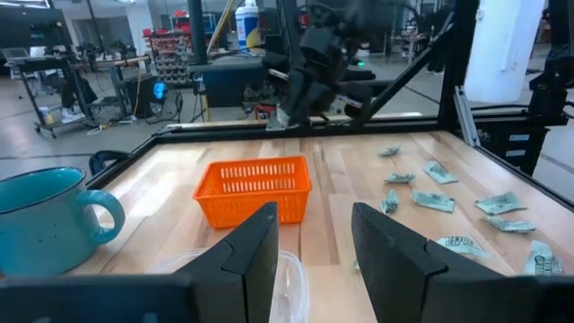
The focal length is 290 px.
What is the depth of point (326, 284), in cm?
29.7
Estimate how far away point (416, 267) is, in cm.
6.2
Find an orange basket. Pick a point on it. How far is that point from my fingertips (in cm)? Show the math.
Where the fingertips would meet: pixel (316, 215), depth ≈ 11.0 cm
Orange basket: pixel (242, 184), depth ≈ 46.9 cm
Forward = object depth - fingertip depth = 46.9 - 11.0 = 35.9 cm
Right of the fingertips ≈ -8.6 cm
Down from the fingertips ≈ 1.3 cm
Total distance = √(forward² + right² + down²) = √(35.9² + (-8.6)² + 1.3²) = 36.9 cm
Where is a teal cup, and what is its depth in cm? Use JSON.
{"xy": [52, 233], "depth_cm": 31.1}
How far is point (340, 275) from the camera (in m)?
0.306
